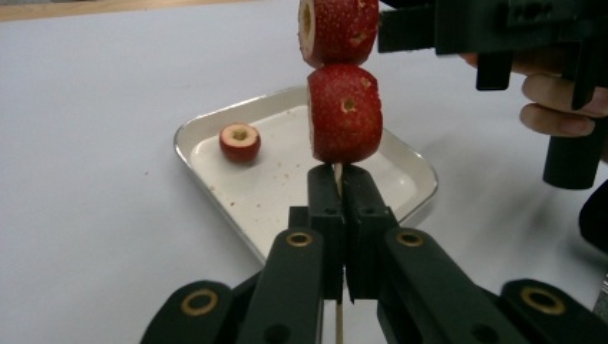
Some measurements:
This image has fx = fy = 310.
Compared with the point at (412,254), the point at (432,222) is farther from the lens by 15.7cm.
Comparing how far the point at (377,75) and the point at (350,93) are from the camera, the farther is the point at (377,75).
The point at (412,254) lies at a distance from the point at (350,93) of about 4.6cm.
